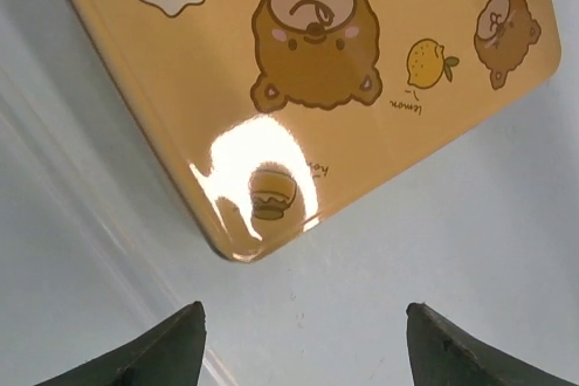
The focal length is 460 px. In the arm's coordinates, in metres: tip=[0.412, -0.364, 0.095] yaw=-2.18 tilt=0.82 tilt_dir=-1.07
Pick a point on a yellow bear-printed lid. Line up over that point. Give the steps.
Yellow bear-printed lid: pixel (280, 95)
Spot straight below the gripper: (230, 269)
Error right in the image: about 0.006 m
Error up in the image: about 0.074 m
Image right, in the arm's axes = (cos(yaw), sin(yaw)) = (cos(-2.18), sin(-2.18)) = (-0.572, -0.820)
Image up, in the arm's axes = (-sin(yaw), cos(yaw)) = (0.820, -0.572)
Move = error right * image right + error up * image up = 0.006 * (-0.572, -0.820) + 0.074 * (0.820, -0.572) = (0.057, -0.047) m
Target = tip + move = (0.412, -0.364) + (0.057, -0.047) = (0.469, -0.411) m
Length of the move = sqrt(0.057^2 + (-0.047)^2) = 0.074 m
Lined up already (within 0.02 m)? 0.074 >= 0.02, so no
